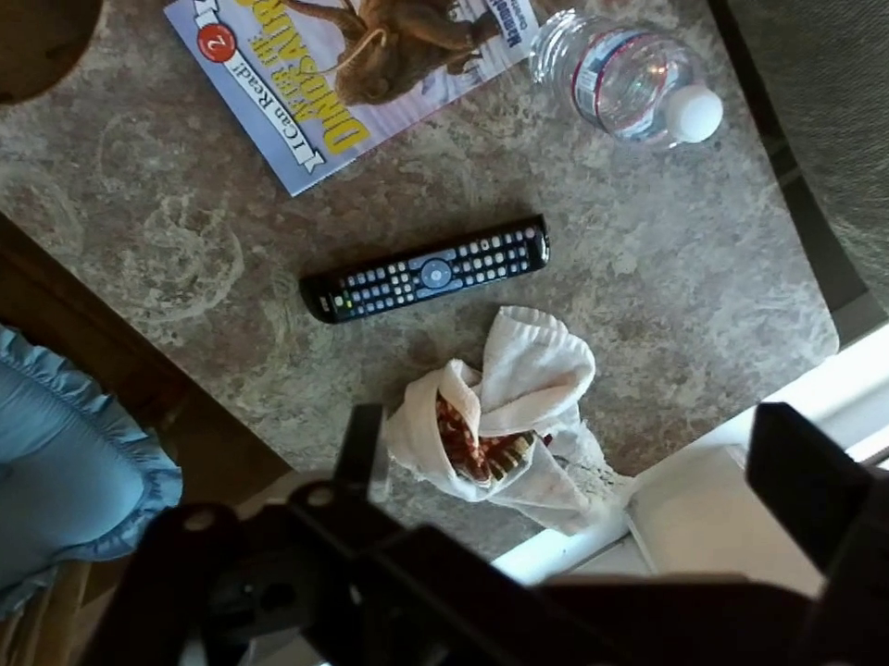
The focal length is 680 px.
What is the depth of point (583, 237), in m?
0.607
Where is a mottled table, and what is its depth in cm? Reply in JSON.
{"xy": [664, 267], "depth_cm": 63.7}
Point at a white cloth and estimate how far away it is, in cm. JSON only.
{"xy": [538, 371], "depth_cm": 64.0}
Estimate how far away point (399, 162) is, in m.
0.542
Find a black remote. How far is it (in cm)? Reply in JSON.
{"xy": [428, 272], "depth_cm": 55.5}
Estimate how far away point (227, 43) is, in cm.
46.4
